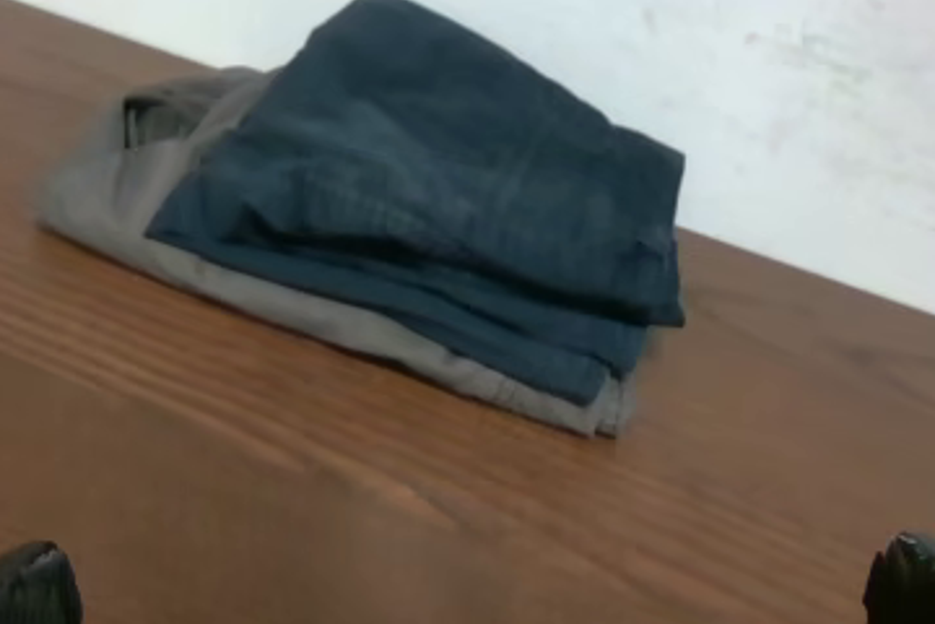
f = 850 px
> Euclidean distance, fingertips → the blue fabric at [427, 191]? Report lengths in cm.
Approx. 30.9 centimeters.
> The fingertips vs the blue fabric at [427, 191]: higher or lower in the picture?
Lower.
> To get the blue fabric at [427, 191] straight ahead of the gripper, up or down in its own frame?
Down.
